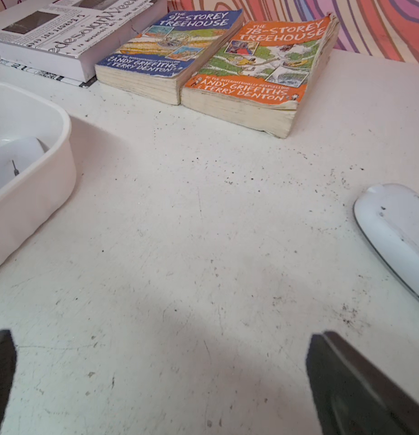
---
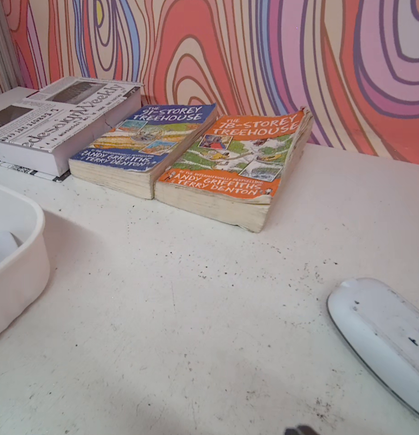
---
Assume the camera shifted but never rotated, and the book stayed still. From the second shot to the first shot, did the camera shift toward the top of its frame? no
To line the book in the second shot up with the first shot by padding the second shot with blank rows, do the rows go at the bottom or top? bottom
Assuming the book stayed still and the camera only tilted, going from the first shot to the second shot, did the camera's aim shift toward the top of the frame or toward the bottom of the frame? toward the top of the frame
